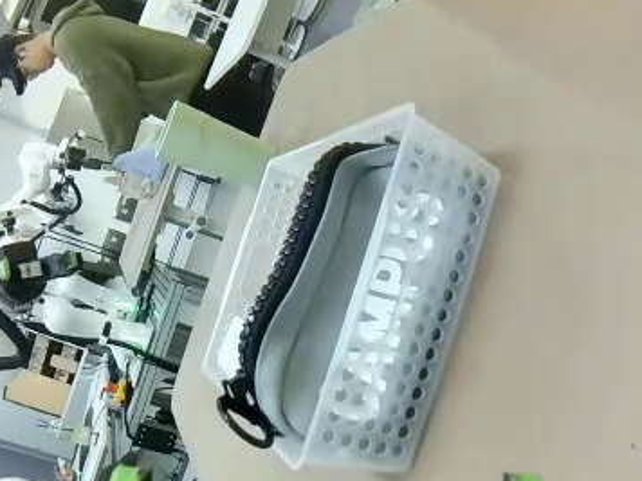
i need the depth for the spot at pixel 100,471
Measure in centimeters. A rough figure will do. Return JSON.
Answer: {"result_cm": 211}
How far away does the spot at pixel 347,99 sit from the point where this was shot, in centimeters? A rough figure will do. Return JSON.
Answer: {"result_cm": 71}
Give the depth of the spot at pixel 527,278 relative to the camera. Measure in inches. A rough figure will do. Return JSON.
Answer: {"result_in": 13}
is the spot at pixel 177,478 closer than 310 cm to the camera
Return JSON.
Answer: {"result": true}
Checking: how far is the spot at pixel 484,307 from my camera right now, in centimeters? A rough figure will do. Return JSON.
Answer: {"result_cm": 36}
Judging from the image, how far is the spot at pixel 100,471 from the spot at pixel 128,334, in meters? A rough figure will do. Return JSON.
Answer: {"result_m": 0.51}
